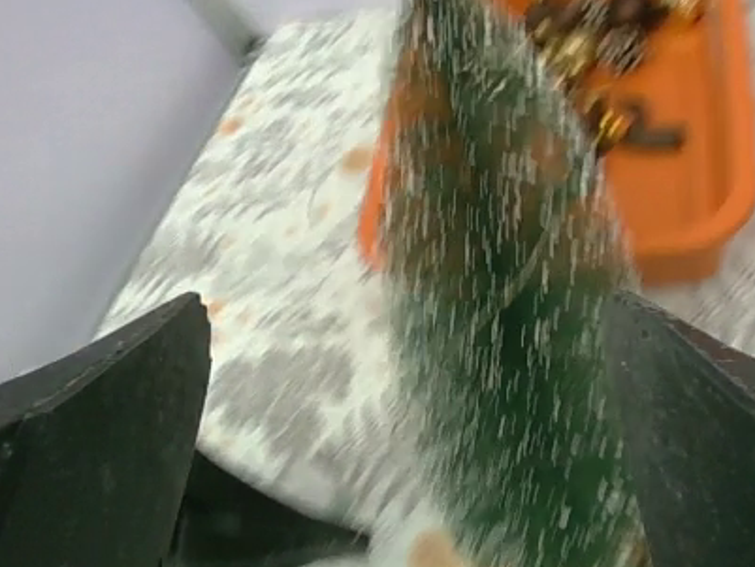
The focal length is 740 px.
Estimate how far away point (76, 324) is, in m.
0.870
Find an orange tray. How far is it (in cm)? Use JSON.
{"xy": [686, 200], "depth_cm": 57.1}
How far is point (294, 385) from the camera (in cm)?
63.9
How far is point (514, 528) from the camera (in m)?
0.311
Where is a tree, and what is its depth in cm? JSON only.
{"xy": [501, 238], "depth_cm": 24.3}
